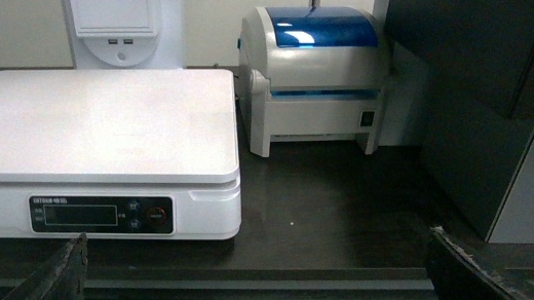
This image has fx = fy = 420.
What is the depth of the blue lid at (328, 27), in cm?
50.9
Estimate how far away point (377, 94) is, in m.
0.52
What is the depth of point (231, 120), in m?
0.46
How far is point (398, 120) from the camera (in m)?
0.55
